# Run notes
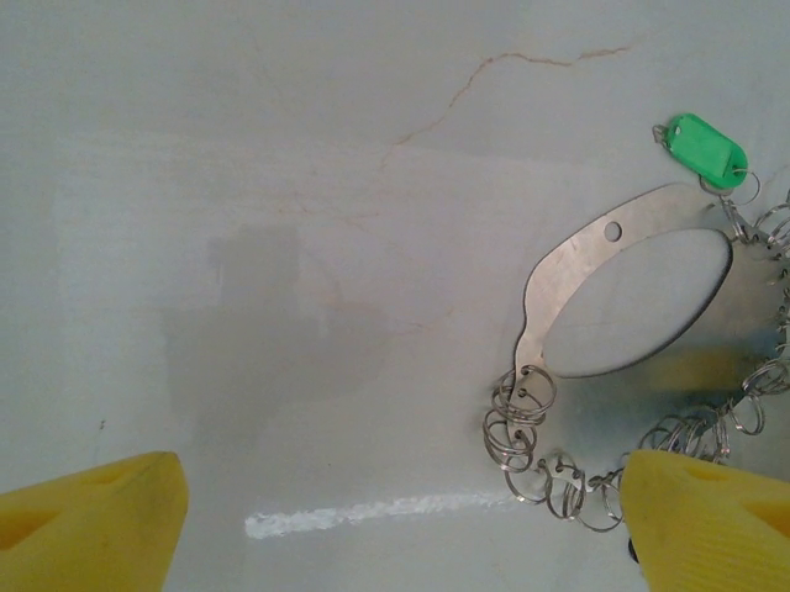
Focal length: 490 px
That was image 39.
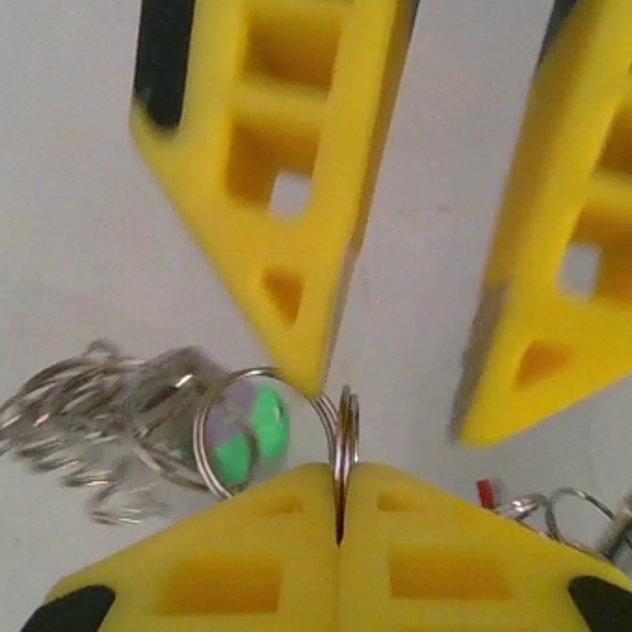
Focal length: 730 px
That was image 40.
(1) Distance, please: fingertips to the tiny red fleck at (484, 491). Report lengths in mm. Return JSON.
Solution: {"estimate_mm": 135}
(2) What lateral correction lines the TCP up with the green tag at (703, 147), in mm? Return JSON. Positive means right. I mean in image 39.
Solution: {"right_mm": 141}
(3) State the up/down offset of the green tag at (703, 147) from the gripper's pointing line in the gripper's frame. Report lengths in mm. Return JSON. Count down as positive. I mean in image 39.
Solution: {"down_mm": -37}
